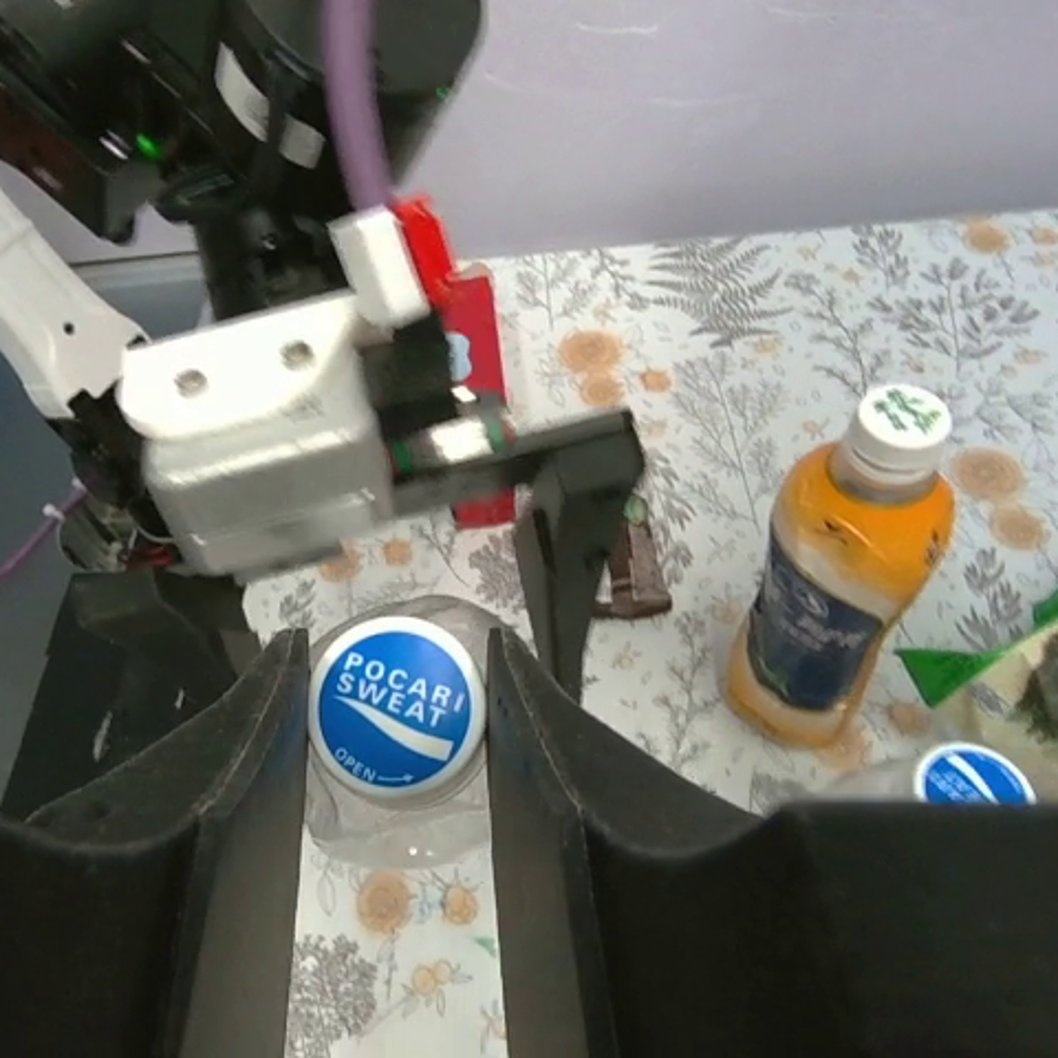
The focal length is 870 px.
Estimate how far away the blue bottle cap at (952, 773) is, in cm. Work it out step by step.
Physical size ~ 2.6 cm
Edges: (915, 773), (1021, 773)
Size in the image = 1021 - 915 = 106 px
Distance from the camera = focal length * physical size / size in the image = 870 * 2.6 / 106 = 21.3 cm
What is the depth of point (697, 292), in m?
0.650
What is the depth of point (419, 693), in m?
0.117
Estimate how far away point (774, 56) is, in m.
0.613
